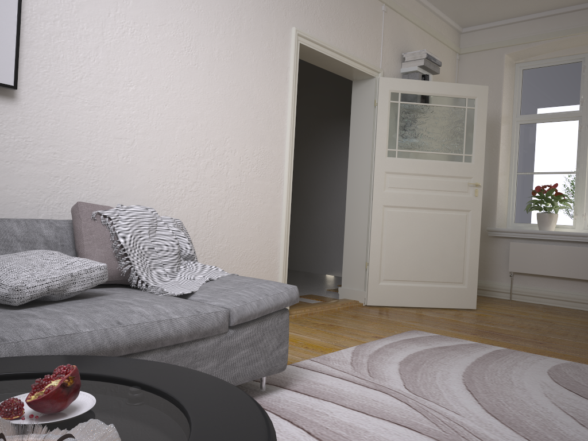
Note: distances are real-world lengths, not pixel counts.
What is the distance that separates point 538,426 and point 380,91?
3415 mm

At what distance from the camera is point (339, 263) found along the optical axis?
7.32 metres

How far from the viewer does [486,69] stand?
6033 millimetres

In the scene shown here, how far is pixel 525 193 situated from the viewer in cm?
610

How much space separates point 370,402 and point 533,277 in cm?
401

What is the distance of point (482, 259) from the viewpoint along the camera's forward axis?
19.7ft

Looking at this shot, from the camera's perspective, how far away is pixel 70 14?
2.63m

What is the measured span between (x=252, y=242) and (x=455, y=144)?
233cm

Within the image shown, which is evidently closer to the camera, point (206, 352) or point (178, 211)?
point (206, 352)

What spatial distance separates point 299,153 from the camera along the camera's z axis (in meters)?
7.87

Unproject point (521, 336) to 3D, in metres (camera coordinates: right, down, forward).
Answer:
(1.57, 0.87, 3.84)

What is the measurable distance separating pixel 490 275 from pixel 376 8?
10.6ft

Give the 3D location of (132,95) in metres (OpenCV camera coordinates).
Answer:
(-1.05, -0.72, 2.92)

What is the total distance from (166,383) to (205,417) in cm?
20

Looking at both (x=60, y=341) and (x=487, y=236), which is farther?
(x=487, y=236)

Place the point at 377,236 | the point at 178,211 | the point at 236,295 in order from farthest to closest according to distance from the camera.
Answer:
the point at 377,236 → the point at 178,211 → the point at 236,295

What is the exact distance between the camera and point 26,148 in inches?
98.5

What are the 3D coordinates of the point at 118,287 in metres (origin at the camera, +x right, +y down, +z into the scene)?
(-0.91, 0.31, 2.36)

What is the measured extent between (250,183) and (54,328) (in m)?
2.21

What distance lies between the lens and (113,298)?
6.47 ft

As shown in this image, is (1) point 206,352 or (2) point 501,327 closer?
(1) point 206,352

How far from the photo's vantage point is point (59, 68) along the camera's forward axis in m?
2.60

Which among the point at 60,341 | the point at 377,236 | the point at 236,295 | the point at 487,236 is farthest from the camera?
the point at 487,236
